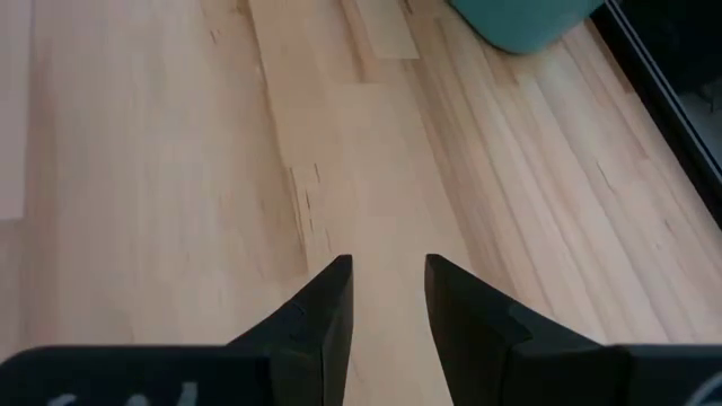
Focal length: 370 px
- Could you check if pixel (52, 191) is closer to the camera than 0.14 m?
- No
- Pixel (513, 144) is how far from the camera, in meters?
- 0.315 m.
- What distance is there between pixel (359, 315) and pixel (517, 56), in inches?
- It comes to 11.9 in.
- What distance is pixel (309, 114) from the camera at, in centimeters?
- I'd say 26.8 cm.
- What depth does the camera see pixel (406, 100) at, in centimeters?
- Estimated at 30.1 cm.
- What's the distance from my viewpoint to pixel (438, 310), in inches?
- That's 3.6 in.
